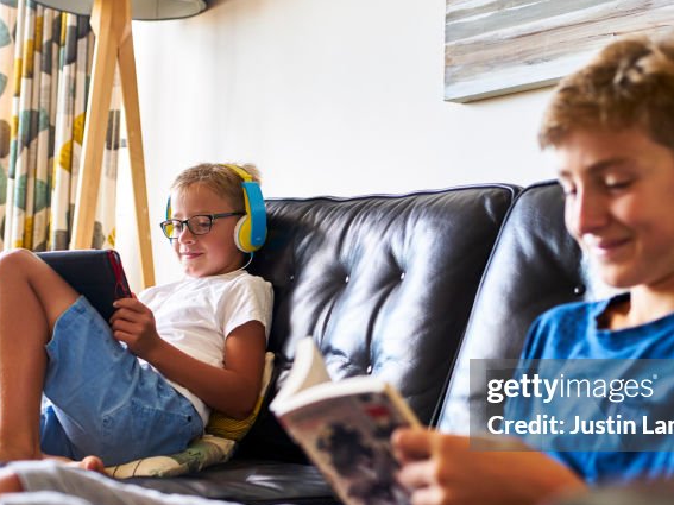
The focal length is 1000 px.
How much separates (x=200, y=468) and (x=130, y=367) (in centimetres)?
21

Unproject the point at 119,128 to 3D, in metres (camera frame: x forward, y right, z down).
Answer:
(3.78, -0.82, -0.46)

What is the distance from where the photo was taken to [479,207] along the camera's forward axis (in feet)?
5.50

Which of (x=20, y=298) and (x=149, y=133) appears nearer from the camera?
(x=20, y=298)

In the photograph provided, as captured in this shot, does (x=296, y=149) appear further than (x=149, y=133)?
No

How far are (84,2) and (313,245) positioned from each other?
1.75 metres

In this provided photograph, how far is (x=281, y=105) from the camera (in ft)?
9.45

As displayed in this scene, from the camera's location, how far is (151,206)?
11.7 ft

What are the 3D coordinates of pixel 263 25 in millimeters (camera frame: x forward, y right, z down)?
(2969, -217, -669)

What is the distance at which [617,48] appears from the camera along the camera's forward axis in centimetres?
106

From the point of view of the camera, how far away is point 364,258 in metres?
1.83

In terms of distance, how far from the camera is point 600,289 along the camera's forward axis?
4.39ft

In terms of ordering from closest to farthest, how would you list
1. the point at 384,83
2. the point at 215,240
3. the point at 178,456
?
the point at 178,456 → the point at 215,240 → the point at 384,83

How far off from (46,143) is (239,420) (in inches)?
96.3

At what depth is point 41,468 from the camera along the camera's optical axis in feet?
3.21

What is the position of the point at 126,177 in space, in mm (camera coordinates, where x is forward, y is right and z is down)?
(3829, -800, -285)

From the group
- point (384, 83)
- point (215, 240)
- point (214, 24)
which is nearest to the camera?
point (215, 240)

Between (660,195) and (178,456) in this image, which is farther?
(178,456)

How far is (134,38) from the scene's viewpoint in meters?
3.76

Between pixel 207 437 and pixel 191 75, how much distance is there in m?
1.76

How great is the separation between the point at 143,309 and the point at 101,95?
1461 millimetres

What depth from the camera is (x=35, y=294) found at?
1.74m

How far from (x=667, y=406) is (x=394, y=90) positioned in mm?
1621
